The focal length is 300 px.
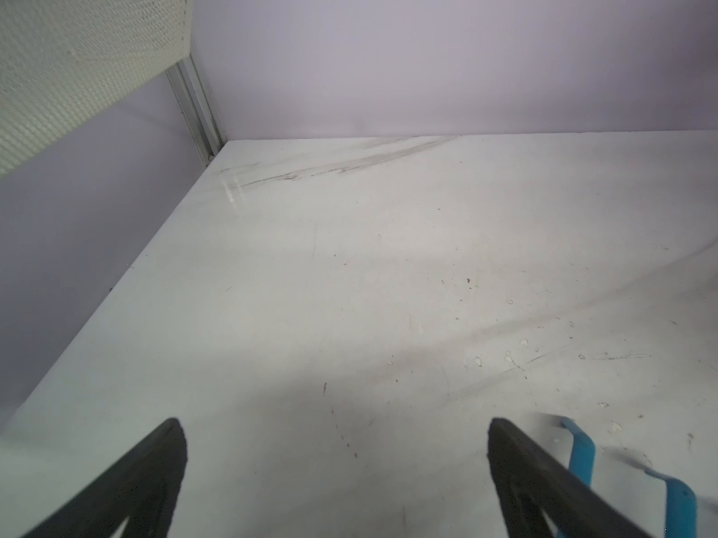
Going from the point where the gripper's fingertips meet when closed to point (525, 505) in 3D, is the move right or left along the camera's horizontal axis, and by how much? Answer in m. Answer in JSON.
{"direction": "right", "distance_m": 0.052}

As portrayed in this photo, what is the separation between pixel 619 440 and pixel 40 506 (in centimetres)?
30.6

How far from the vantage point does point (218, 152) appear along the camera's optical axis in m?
0.432

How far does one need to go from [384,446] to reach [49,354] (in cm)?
26.0

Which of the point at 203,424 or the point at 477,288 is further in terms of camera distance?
the point at 477,288

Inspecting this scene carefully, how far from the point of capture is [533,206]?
282mm

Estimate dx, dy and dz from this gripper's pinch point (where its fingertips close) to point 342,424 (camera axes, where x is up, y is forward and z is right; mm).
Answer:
(-34, 77, -4)

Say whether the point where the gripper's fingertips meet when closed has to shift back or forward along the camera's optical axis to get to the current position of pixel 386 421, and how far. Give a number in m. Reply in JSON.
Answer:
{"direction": "forward", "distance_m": 0.078}

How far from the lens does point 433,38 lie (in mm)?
341

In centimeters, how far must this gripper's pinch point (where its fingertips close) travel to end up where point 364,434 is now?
8.3

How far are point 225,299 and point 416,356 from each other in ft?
0.497

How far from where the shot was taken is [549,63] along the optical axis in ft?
1.136

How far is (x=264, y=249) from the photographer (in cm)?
26.9

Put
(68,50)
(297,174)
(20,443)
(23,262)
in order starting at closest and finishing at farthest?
(68,50), (20,443), (23,262), (297,174)

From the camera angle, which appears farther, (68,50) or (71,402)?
(71,402)

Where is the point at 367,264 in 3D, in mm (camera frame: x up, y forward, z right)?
(4, 249, 6)

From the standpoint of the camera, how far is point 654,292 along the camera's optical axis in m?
0.217

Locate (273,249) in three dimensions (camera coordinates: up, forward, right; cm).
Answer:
(1.7, 26.8, -7.7)

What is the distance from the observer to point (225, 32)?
35.5cm

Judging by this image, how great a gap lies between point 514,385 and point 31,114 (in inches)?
10.62

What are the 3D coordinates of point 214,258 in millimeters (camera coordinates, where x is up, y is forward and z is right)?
(9, 267, -131)

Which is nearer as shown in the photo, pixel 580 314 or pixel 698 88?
pixel 580 314

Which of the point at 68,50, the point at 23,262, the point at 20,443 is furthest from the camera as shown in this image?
the point at 23,262

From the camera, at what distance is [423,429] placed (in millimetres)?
170

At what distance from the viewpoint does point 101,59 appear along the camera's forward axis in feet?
0.475

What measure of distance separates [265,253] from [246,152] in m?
0.190

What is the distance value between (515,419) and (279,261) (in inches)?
7.73
